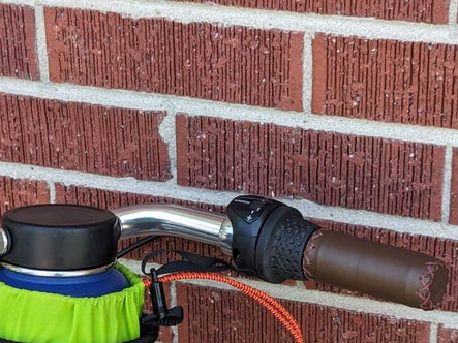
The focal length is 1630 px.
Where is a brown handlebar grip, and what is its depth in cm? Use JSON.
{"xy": [375, 269], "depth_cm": 96.6}
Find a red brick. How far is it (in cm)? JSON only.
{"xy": [311, 165], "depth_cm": 112.2}
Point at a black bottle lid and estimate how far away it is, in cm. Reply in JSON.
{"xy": [56, 238], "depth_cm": 94.7}
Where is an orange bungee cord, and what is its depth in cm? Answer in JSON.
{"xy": [270, 308], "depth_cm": 104.1}
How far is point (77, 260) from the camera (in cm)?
95.4
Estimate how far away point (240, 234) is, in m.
1.03
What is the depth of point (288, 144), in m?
1.12
